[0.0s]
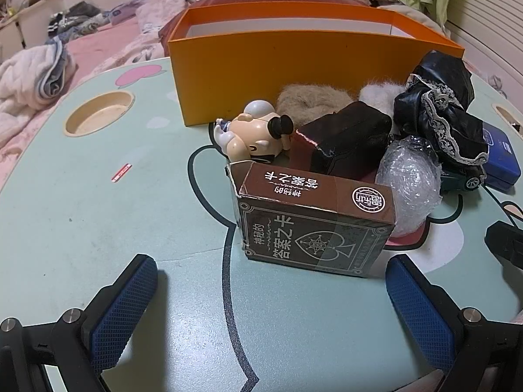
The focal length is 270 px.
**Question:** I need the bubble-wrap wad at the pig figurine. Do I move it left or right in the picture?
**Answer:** Left

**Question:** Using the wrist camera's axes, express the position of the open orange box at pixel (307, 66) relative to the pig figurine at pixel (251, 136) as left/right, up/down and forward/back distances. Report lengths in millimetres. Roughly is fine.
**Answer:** 34 millimeters right, 52 millimeters up, 24 millimeters forward

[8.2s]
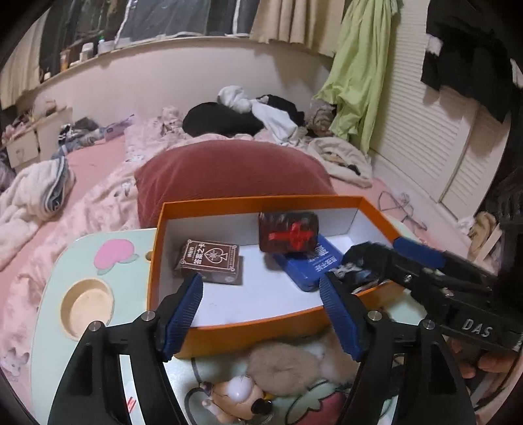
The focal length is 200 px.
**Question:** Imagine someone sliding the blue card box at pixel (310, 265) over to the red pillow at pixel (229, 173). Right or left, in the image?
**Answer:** Left

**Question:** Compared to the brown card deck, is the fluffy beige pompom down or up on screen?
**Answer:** Down

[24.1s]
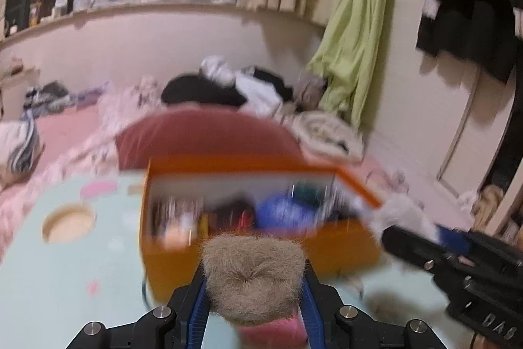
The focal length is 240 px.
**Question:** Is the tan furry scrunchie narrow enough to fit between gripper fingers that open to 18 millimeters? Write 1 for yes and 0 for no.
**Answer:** 0

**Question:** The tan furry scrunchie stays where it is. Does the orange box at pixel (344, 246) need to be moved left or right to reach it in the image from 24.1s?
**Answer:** Left

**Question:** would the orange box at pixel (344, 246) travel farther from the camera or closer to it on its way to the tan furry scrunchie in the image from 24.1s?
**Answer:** Closer

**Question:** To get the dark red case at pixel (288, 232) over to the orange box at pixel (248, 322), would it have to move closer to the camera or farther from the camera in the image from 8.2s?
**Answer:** Closer

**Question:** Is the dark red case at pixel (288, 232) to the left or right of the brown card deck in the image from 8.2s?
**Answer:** Right

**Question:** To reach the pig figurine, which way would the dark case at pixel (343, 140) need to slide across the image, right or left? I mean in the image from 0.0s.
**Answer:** Left

